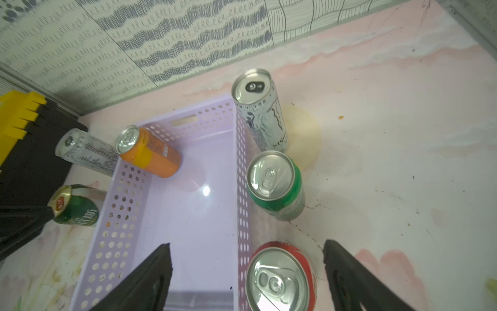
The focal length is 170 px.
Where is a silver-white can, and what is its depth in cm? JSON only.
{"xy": [254, 93], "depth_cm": 21.4}
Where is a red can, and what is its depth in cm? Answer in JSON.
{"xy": [280, 286], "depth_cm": 14.7}
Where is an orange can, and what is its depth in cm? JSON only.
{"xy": [140, 148], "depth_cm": 30.5}
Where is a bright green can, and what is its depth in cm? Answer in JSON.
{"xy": [76, 201], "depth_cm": 30.3}
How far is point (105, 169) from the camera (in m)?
0.359
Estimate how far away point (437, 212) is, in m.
0.220
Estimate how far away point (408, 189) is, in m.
0.240
